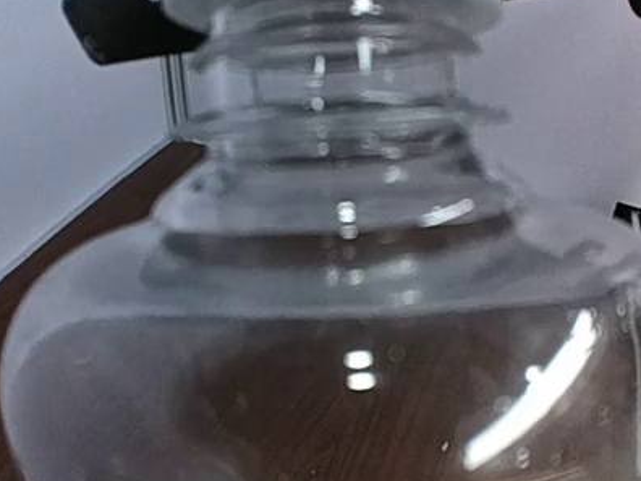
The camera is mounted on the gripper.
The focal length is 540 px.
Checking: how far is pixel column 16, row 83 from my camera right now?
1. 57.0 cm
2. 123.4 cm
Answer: 1
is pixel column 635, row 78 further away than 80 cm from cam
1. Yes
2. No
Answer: 2
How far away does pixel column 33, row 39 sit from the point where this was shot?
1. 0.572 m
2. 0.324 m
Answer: 1
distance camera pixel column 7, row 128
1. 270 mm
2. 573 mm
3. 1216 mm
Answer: 2
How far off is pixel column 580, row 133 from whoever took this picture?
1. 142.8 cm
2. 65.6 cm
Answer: 2
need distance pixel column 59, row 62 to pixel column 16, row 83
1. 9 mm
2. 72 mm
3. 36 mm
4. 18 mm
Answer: 2
